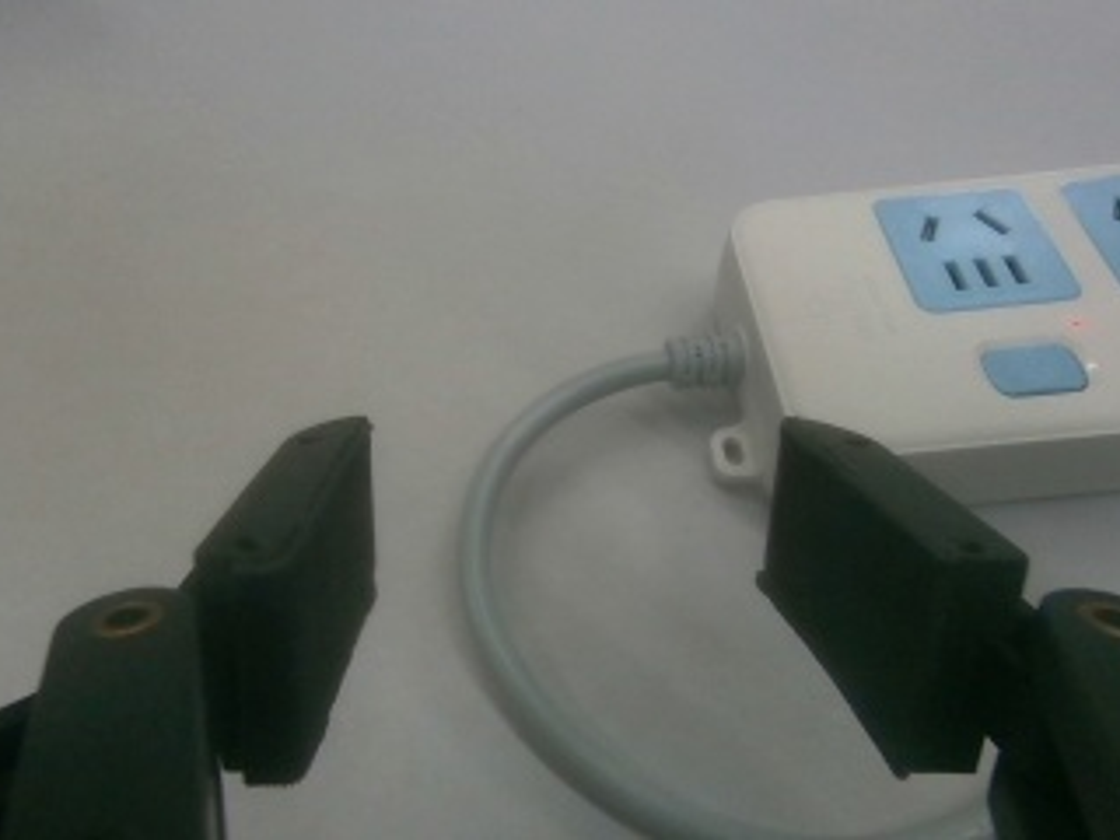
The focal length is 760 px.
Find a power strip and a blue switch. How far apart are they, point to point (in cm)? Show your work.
Power strip: pixel (999, 323), depth ≈ 15.4 cm
Blue switch: pixel (1034, 369), depth ≈ 14.8 cm
Difference in the image plane ≈ 1.0 cm
Depth difference = 15.4 − 14.8 = 0.6 cm
Distance = √(difference in the image plane² + depth difference²) = √(1.0² + 0.6²) = 1.2 cm
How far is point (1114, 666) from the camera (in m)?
0.060
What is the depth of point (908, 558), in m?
0.074
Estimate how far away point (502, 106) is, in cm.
25.1
